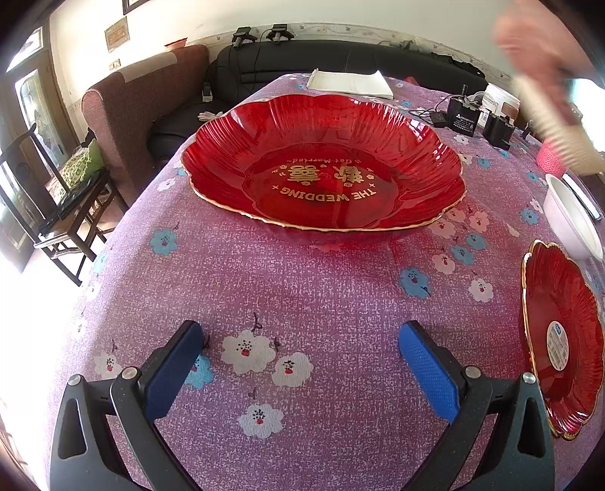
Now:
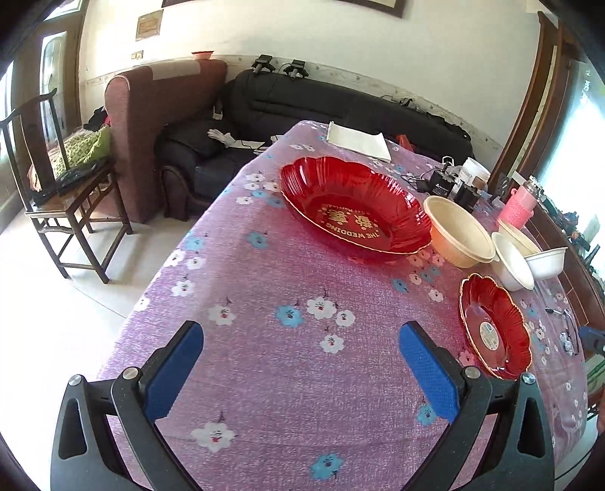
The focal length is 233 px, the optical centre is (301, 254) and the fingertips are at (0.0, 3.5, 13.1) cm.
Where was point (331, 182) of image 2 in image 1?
[291, 127]
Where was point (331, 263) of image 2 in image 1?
[276, 258]
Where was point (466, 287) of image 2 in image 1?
[528, 265]
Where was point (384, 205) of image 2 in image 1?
[380, 144]
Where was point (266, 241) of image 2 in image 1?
[174, 241]
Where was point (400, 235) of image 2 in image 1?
[412, 186]
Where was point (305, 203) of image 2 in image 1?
[246, 165]
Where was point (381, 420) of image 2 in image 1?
out of view
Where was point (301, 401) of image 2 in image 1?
out of view
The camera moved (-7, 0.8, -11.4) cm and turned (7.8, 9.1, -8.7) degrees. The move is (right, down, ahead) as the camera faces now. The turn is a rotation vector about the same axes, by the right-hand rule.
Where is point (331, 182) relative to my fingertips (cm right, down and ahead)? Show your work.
Match in image 1: (291, 127)
Lens distortion: large, but it mostly cancels out here
Without the rotation = (291, 127) rotated by (-7.8, -9.1, 8.7) degrees = (271, 161)
Disparity in x = 271 - 331 = -60 px
Pixels from centre = 271 - 301 = -30 px
Depth = (focal length * move right - pixels from centre * move ahead) / disparity = (233 * (-7) - (-30) * (-11.4)) / (-60) = (-1631 - 342) / (-60) = -1973 / (-60) = 32.9 cm
Right of the camera ~ 4.3 cm
Down from the camera ~ -10.5 cm
From the fingertips = (right, down, depth) - fingertips = (4.3, -10.5, 32.9) - (0.0, 3.5, 13.1) = (4.3, -14.0, 19.8) cm
Between the fingers? no
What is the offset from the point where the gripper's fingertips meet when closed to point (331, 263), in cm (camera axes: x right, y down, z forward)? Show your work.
Match in image 1: (276, 258)
Lens distortion: small
Without the rotation = (276, 258) rotated by (-7.8, -9.1, 8.7) degrees = (234, 284)
Disparity in x = 234 - 331 = -97 px
Pixels from centre = 234 - 301 = -67 px
Depth = (focal length * move right - pixels from centre * move ahead) / disparity = (233 * (-7) - (-67) * (-11.4)) / (-97) = (-1631 - 763.8) / (-97) = -2394.8 / (-97) = 24.7 cm
Right of the camera = (x - centre x) * depth / focal length = (331 - 301) * 24.7 / 233 = 3.2 cm
Down from the camera = (y - centre y) * depth / focal length = (263 - 254) * 24.7 / 233 = 1.0 cm
From the fingertips = (right, down, depth) - fingertips = (3.2, 1.0, 24.7) - (0.0, 3.5, 13.1) = (3.2, -2.5, 11.6) cm
Between the fingers? no
